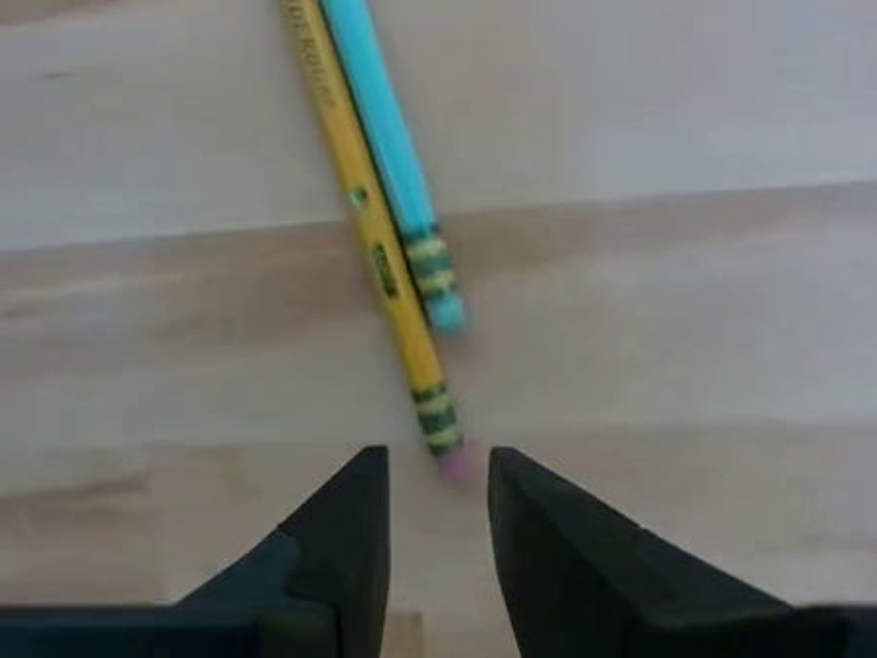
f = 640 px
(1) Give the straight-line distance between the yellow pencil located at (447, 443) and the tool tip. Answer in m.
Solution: 0.020 meters.
